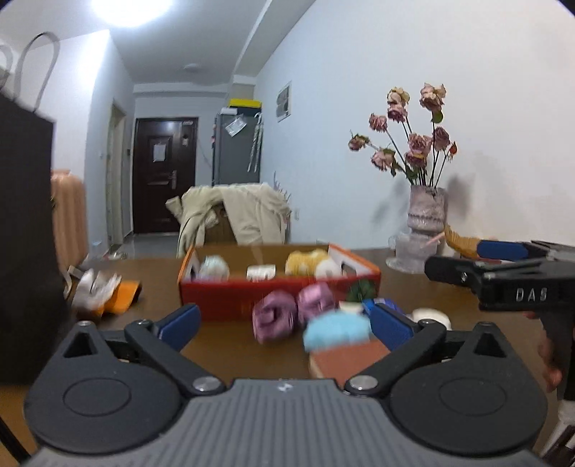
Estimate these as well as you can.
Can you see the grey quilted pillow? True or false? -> False.
